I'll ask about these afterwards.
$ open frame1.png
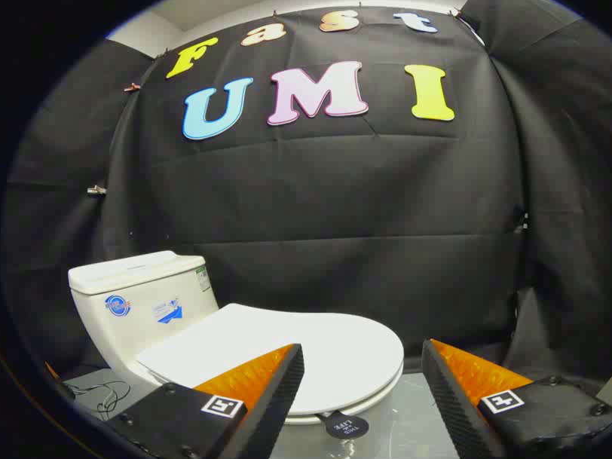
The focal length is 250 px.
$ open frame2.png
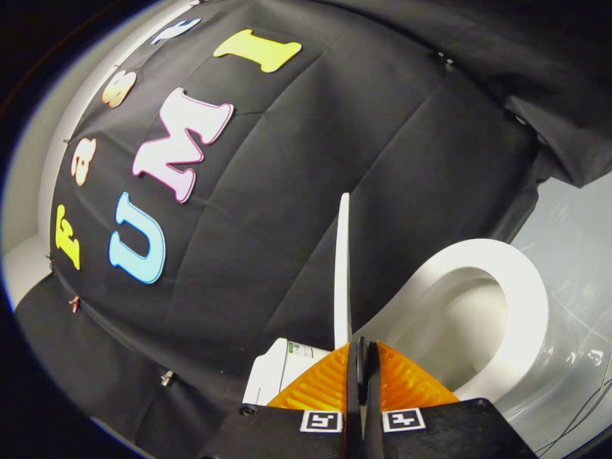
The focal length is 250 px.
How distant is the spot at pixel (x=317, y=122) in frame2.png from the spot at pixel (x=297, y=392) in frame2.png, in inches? 27.0 in
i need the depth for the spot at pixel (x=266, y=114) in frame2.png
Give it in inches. 24.8 in
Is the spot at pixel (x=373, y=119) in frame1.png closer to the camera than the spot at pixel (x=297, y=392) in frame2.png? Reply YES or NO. NO
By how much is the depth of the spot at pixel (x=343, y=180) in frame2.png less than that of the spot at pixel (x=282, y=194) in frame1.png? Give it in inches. 5.3 in
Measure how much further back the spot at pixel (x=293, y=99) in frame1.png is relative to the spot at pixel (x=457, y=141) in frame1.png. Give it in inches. 4.5 in
